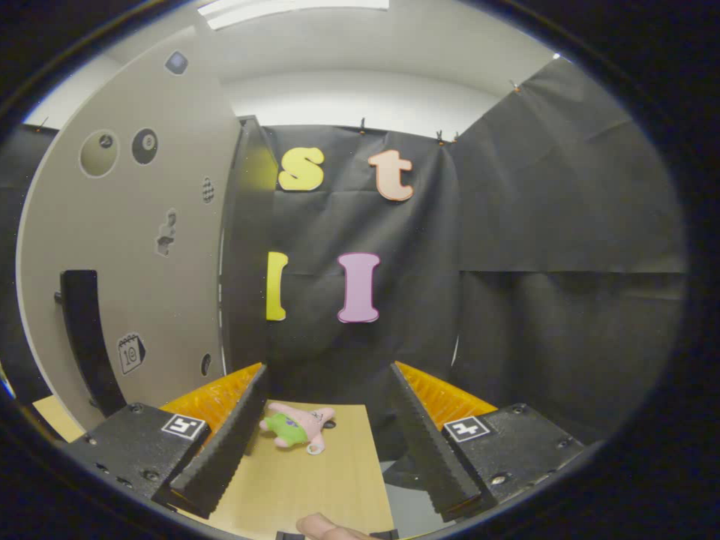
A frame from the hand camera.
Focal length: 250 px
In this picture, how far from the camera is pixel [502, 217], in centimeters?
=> About 73.7 centimeters.
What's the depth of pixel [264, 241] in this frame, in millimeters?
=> It's about 653 millimeters away.
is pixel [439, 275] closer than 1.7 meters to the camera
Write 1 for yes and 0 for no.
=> 1
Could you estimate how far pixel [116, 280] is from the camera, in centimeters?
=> Somewhere near 14.6 centimeters.
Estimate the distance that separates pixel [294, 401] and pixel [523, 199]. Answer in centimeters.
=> approx 127.4 centimeters
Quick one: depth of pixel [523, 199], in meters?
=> Looks like 0.625 meters.
